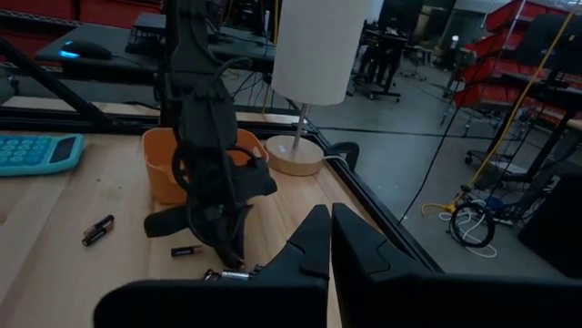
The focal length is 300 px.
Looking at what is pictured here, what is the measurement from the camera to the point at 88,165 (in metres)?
0.54

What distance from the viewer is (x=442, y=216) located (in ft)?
7.16

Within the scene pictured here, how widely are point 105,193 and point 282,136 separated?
0.40 metres

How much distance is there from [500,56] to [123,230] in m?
3.98

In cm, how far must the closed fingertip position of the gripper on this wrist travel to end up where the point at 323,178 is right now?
56.0

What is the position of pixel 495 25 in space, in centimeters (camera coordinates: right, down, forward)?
(231.6, -160.0, 335.7)

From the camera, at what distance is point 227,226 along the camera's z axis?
0.39 metres

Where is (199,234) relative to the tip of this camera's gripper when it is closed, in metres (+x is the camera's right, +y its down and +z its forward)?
(-0.129, 0.068, 0.260)

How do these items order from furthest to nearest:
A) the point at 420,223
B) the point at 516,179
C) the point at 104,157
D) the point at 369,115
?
the point at 369,115, the point at 516,179, the point at 420,223, the point at 104,157

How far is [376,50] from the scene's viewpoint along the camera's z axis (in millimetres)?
4440

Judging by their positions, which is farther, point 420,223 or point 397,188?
point 397,188

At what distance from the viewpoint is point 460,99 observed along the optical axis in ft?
11.92

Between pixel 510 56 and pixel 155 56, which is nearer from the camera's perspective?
pixel 155 56

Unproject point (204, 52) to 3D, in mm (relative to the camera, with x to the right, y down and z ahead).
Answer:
(-119, -150, 390)

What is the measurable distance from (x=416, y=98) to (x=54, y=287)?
5542mm

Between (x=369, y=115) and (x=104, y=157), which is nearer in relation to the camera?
(x=104, y=157)

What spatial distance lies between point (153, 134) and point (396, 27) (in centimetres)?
462.9

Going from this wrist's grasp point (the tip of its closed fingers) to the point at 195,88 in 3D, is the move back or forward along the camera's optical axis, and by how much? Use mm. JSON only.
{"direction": "forward", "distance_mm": 211}

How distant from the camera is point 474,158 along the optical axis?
3.19 meters

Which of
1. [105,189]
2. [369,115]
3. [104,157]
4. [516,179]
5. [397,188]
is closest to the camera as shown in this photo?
[105,189]

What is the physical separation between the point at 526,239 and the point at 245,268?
2.43 m

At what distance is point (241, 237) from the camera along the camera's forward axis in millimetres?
414

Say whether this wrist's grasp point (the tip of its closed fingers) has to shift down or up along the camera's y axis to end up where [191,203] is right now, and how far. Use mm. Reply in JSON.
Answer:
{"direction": "down", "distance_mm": 28}

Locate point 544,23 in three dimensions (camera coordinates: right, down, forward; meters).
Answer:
(2.432, -1.378, 2.839)

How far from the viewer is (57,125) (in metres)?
0.60

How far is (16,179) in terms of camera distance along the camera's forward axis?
468 mm

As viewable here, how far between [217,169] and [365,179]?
221.7 cm
